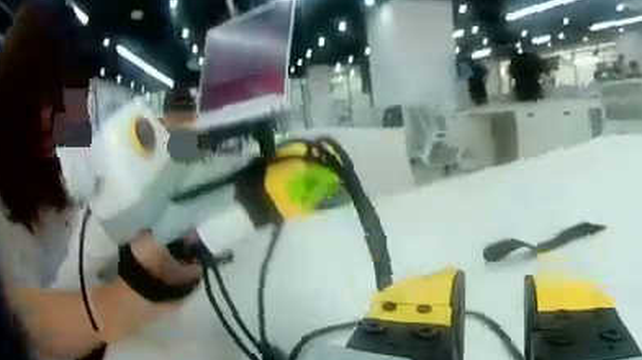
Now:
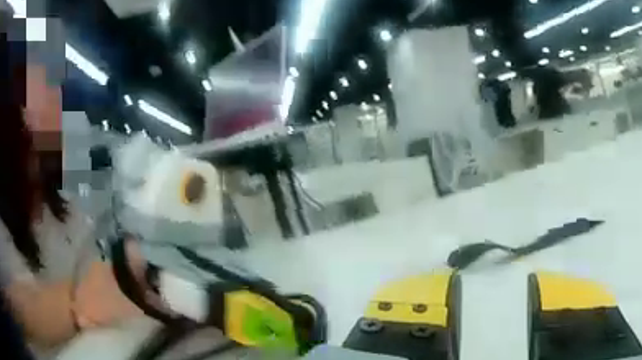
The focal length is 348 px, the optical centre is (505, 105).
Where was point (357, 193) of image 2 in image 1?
hidden
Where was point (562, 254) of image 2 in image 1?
[576, 254]
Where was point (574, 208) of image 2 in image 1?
[566, 209]
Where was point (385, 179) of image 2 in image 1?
[358, 146]
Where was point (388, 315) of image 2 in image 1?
on the gripper
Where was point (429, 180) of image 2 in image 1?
[403, 152]
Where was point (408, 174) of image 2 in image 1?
[382, 144]
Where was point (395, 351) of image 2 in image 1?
on the gripper
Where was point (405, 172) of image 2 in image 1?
[378, 142]
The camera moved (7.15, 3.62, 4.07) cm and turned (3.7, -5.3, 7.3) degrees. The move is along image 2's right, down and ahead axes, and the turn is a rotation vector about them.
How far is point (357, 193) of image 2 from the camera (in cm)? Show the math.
Same point in image 1: hidden, so can't triangulate
Depth: about 182.2 cm
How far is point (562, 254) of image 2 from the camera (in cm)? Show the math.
Same point in image 1: (576, 254)
Lens distortion: too large to triangulate
Depth: about 25.2 cm
